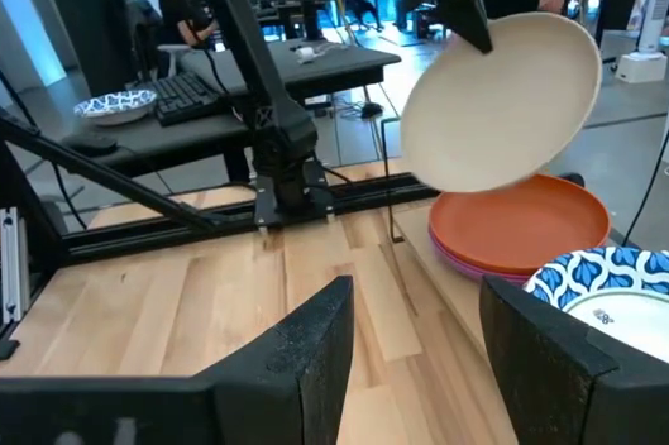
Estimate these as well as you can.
1. Is the gripper going to be short of the orange plate at pixel (525,225) even after moving 210 millimetres in the direction it points? True or false?
true
2. Lateral offset direction of the orange plate at pixel (525,225) relative to the TCP: left or right?
right
